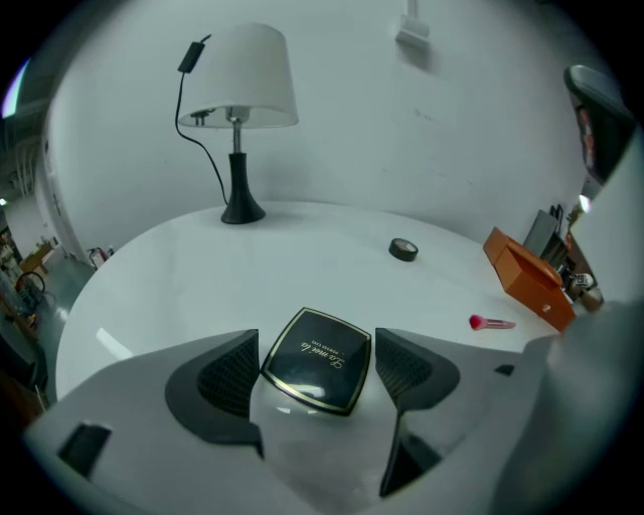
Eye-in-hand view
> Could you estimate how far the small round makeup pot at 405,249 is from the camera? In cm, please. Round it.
Approximately 24 cm.
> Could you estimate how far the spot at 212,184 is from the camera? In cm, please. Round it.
Approximately 42 cm.
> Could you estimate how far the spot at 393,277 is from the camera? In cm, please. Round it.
Approximately 21 cm.
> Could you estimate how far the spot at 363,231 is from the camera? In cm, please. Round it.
Approximately 32 cm.
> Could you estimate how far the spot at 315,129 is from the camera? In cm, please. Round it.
Approximately 34 cm.
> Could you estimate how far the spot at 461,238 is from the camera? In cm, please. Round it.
Approximately 40 cm.
